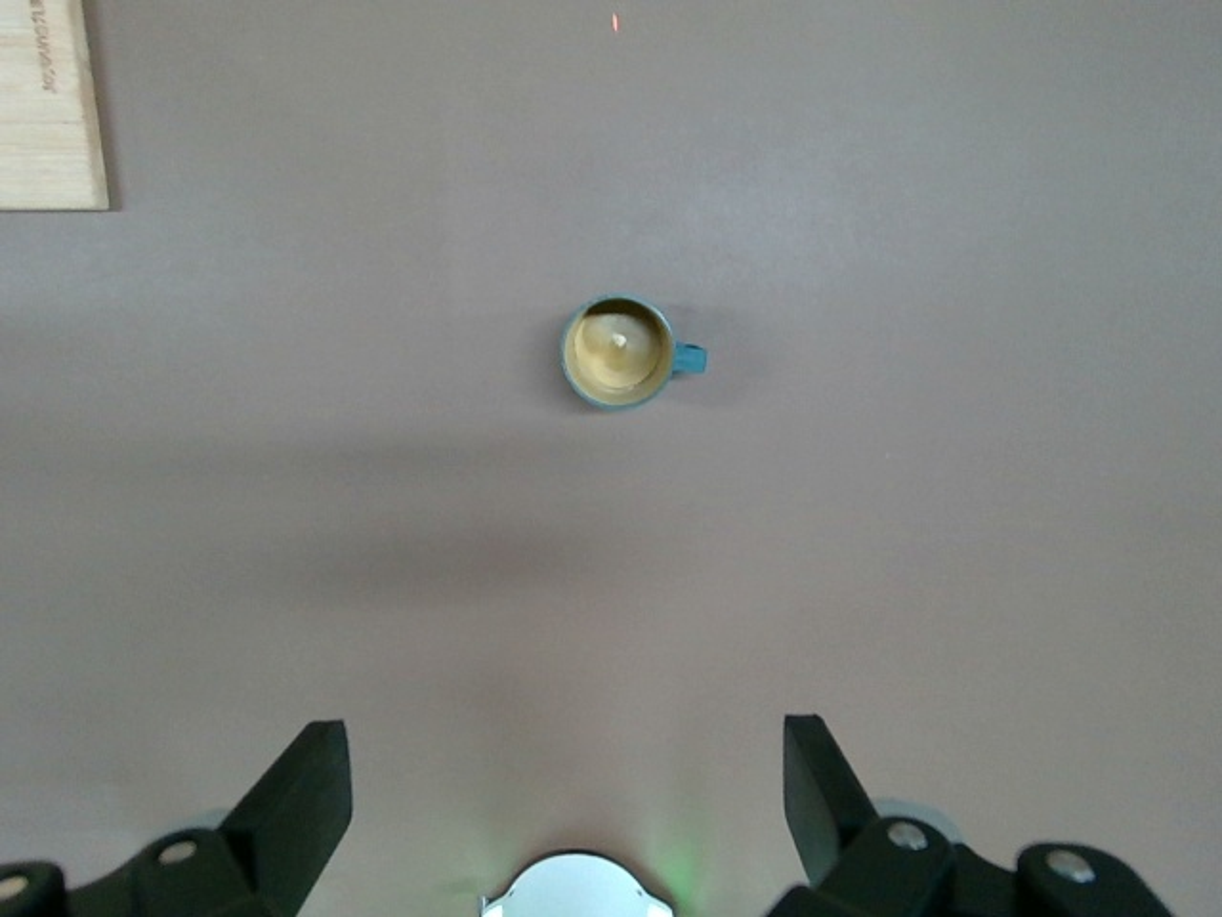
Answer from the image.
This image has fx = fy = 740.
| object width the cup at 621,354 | 4 inches |
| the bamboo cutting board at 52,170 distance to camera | 24 inches |
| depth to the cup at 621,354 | 25 inches |
